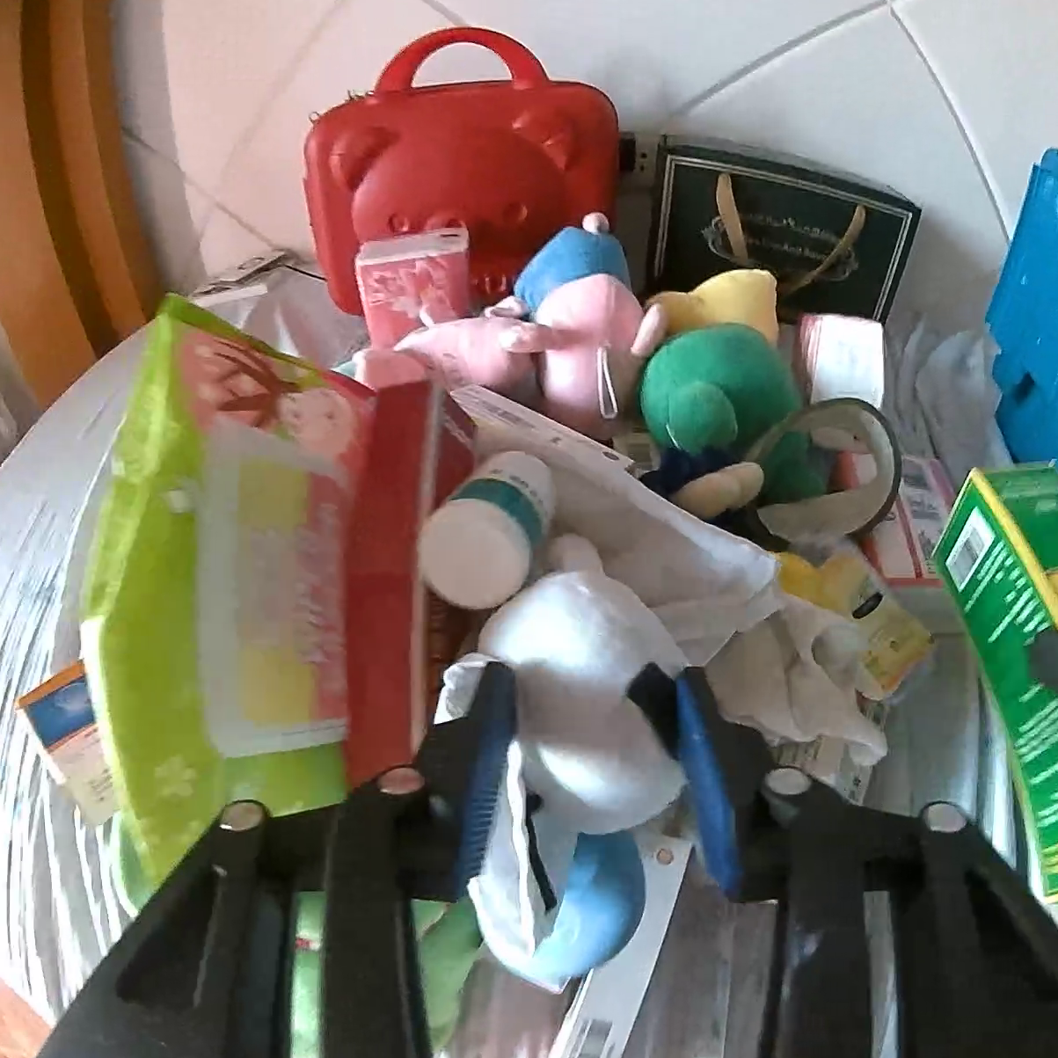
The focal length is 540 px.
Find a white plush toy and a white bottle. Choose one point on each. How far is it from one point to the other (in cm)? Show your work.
White plush toy: at (583, 660), depth ≈ 11.8 cm
White bottle: at (491, 532), depth ≈ 13.7 cm
Gap across the image ≈ 3.7 cm
Depth gap = 13.7 - 11.8 = 1.9 cm
Distance = √(gap across the image² + depth gap²) = √(3.7² + 1.9²) = 4.2 cm
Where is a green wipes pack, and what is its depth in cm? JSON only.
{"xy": [214, 580], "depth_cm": 11.0}
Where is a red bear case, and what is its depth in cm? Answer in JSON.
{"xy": [460, 185], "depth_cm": 37.2}
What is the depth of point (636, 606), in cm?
12.8
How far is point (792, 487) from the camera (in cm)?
30.3
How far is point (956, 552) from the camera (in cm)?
17.8
